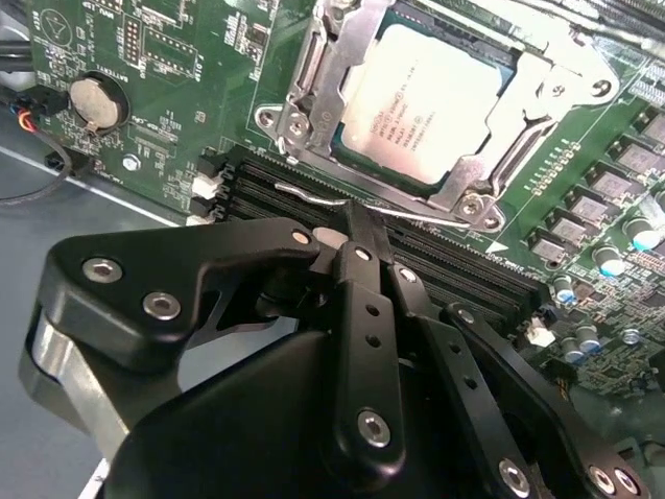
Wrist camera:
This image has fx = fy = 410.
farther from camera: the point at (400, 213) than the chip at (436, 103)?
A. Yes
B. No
A
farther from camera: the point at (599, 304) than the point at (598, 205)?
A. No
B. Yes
B
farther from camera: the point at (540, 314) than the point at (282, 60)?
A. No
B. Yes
B
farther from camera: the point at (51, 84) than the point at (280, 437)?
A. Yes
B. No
A
